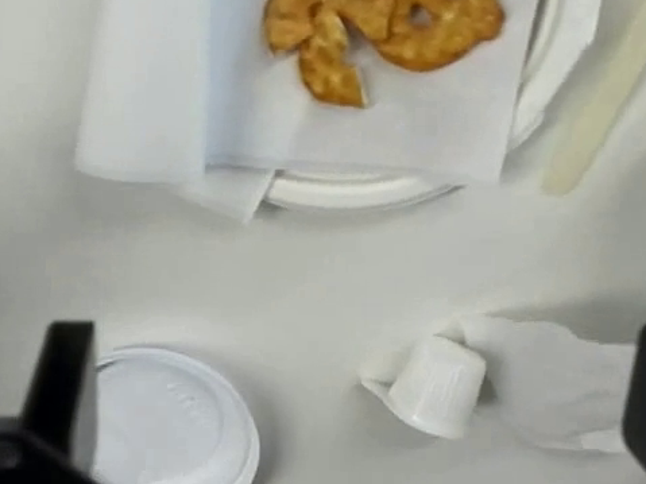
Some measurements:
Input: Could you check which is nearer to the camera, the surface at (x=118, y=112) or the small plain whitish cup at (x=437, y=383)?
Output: the surface at (x=118, y=112)
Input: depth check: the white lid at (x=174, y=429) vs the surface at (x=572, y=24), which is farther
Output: the white lid at (x=174, y=429)
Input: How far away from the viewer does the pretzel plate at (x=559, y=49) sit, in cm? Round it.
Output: 33 cm
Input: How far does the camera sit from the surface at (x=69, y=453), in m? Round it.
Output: 0.12 m
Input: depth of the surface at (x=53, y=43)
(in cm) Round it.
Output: 33 cm
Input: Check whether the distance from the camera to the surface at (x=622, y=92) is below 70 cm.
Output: yes
